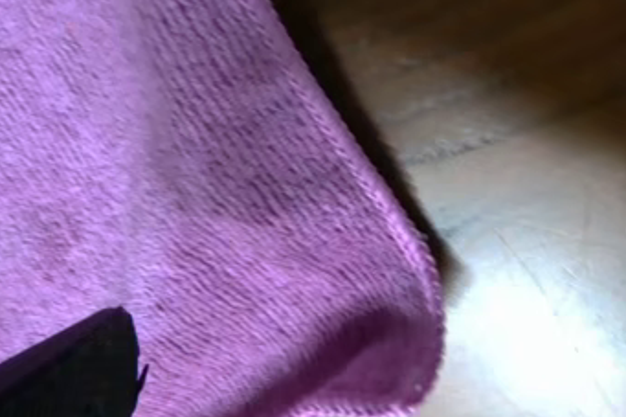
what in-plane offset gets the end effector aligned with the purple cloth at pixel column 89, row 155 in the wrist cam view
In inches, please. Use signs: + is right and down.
(-3.0, -0.4)

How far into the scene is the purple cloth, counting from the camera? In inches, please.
5.6

